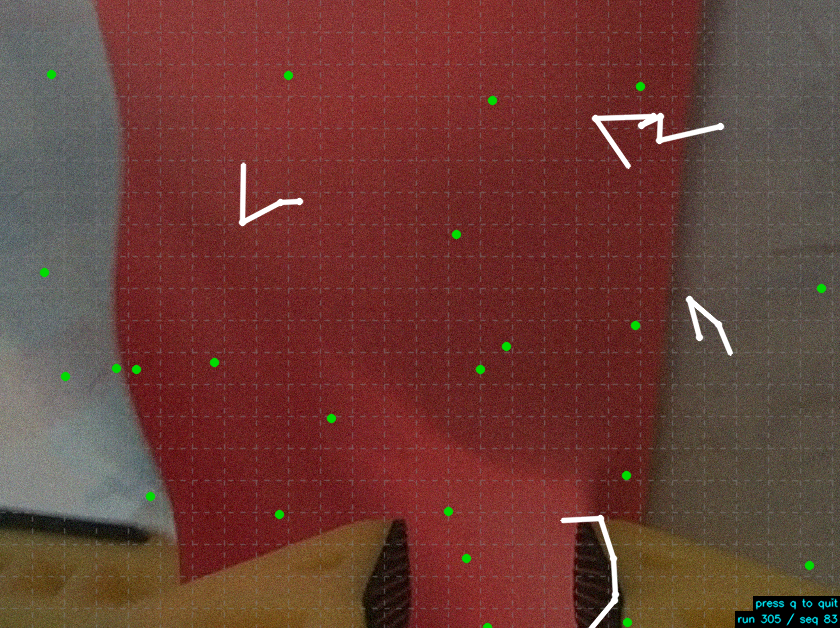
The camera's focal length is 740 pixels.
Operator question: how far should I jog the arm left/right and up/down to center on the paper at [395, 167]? 1.2 cm left; 4.5 cm up
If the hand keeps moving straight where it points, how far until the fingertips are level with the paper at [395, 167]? 2.0 cm
